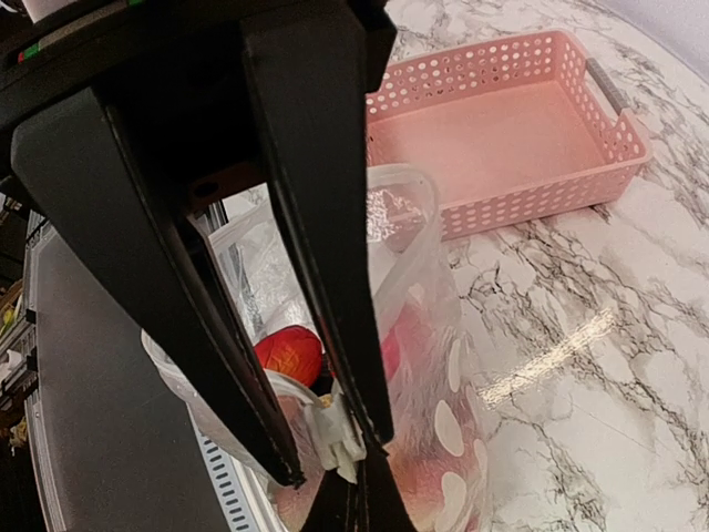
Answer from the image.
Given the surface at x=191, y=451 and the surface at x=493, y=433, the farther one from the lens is the surface at x=191, y=451.
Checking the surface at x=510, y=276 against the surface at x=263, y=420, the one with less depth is the surface at x=263, y=420.
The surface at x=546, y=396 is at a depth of 302 millimetres.
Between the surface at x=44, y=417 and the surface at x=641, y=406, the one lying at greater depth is the surface at x=44, y=417.
